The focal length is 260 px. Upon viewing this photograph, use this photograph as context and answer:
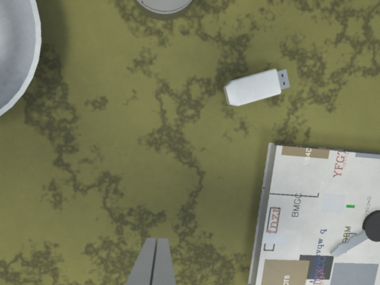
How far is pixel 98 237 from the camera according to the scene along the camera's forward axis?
0.21 metres

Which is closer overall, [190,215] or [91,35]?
[91,35]

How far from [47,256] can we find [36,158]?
0.08 m

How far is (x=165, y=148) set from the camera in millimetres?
202

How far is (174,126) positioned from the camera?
0.658 ft

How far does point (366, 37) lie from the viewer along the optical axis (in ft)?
0.68

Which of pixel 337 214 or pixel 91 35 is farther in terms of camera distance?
pixel 337 214

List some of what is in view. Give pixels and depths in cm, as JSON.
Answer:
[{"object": "plug", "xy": [256, 86], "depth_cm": 19.3}, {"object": "key", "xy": [365, 234], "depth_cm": 21.4}, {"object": "book", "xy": [315, 217], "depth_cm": 20.9}]

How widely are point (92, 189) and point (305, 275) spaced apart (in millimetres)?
189

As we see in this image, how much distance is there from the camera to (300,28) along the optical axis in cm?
20.1

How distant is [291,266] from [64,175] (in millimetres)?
197

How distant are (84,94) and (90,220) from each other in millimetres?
99

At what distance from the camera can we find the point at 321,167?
0.667 ft

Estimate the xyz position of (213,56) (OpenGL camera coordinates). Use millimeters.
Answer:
(18, 65, -196)

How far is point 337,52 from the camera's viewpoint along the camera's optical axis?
0.21 meters

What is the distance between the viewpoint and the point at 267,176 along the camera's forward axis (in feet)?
0.70

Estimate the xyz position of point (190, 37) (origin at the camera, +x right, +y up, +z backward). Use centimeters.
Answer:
(0.0, 7.8, -19.2)
